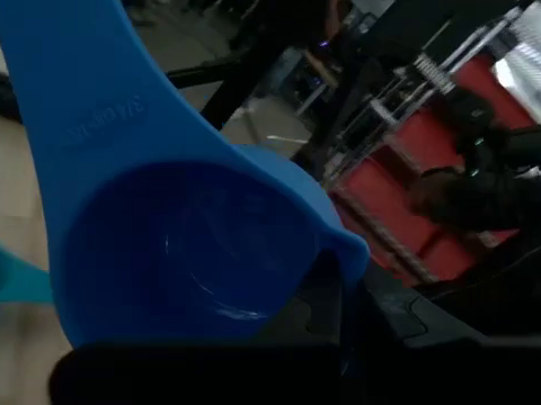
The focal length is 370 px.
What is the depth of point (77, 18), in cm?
9.2
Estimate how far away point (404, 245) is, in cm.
198.4
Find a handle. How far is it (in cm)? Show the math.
Position in the image: (27, 288)
Opposite edges: (24, 301), (25, 262)
Apparent size = √((25 − 24)² + (301 − 262)²) = 39 px
Actual size ≈ 3.5 cm
Depth = focal length × actual size / apparent size = 370 × 3.5 / 39 = 33.2 cm
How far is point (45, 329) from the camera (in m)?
0.343
